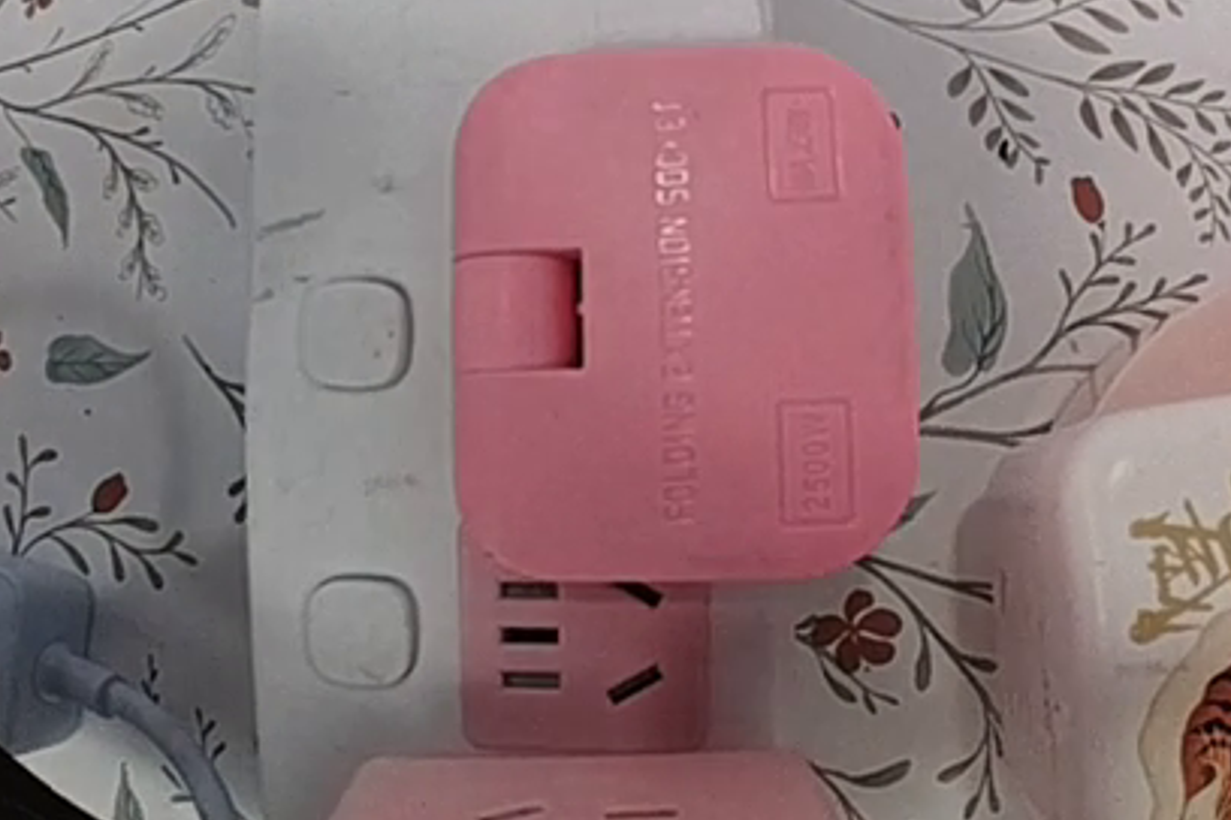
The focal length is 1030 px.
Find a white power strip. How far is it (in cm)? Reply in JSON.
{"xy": [387, 37], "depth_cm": 13.4}
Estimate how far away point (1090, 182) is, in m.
0.18
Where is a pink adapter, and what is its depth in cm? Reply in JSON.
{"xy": [689, 366], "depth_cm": 11.0}
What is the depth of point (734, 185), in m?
0.11
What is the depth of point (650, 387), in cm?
11.1
